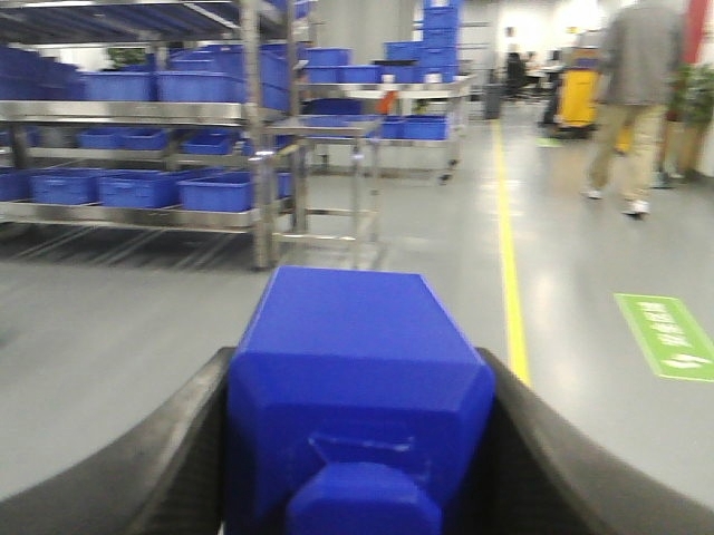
Q1. quick q: pixel (51, 434) farther from cam than pixel (102, 37)? Answer yes or no.
A1. no

Q2. farther from camera: pixel (602, 350) or pixel (248, 474)? Tell me briefly.
A2. Comparing pixel (248, 474) and pixel (602, 350), the more distant object is pixel (602, 350).

Q3. Distance to pixel (551, 293) exceeds distance to pixel (512, 434) by how much? Give it in m. Round it. Tell me briefly.
A3. Pixel (551, 293) sits deeper in the scene than pixel (512, 434), by 2.6 m.

